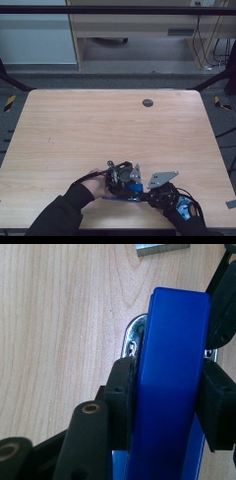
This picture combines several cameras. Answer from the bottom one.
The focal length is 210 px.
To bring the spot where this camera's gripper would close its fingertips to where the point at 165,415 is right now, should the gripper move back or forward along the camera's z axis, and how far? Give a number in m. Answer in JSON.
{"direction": "back", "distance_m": 0.041}

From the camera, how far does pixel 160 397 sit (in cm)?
7.1

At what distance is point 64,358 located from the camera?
14.6cm

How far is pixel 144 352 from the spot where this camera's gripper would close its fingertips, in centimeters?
4.2

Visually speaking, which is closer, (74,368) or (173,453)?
(173,453)

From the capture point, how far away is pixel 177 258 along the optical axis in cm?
14.0

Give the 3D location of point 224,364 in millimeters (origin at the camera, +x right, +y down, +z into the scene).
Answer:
(66, 2, 126)

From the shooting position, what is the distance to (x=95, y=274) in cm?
15.0

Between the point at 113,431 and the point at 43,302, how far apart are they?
11.9 centimetres

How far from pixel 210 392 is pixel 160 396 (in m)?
0.016

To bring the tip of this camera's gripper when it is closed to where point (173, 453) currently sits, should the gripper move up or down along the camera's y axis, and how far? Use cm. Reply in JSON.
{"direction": "down", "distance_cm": 2.4}

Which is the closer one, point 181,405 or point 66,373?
point 181,405

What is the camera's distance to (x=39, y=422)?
0.470 feet

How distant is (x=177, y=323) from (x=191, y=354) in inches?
0.46

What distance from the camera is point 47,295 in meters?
0.154

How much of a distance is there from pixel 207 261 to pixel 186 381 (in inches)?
4.17

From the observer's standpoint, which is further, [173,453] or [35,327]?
[35,327]

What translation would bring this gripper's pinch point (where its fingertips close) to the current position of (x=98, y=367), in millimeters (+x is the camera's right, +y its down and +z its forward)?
(-34, -4, 29)

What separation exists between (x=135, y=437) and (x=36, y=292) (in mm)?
128

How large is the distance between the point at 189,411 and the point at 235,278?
0.178 feet

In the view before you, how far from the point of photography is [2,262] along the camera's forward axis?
0.165m

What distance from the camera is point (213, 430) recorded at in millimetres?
63

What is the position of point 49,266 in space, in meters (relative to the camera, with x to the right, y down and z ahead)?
(-0.048, -0.068, 0.157)

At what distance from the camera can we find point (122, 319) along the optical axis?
142 millimetres

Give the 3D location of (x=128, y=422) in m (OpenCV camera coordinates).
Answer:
(0.003, 0.019, 0.067)
